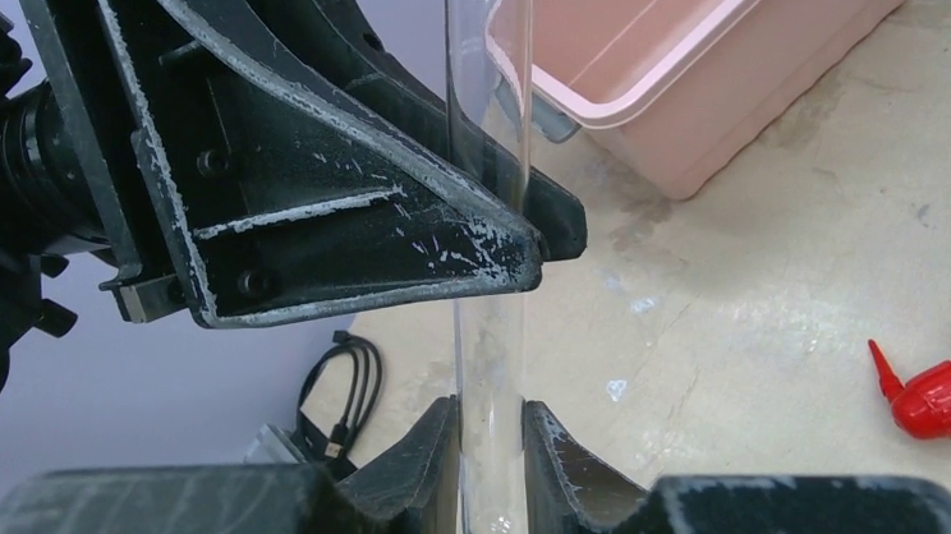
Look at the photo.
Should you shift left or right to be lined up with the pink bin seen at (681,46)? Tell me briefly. Right, no doubt.
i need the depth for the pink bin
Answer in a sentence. The camera is 33.7 centimeters from the pink bin.
